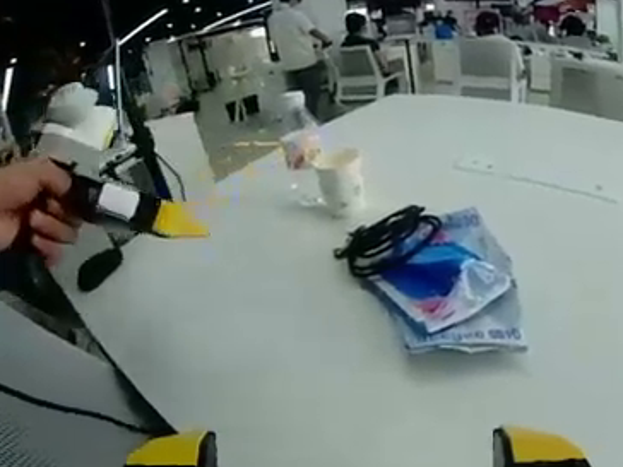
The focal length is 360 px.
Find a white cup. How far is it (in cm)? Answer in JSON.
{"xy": [336, 168], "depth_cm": 46.8}
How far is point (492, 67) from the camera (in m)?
2.11
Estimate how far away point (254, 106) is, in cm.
477.3
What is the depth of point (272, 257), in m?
0.46
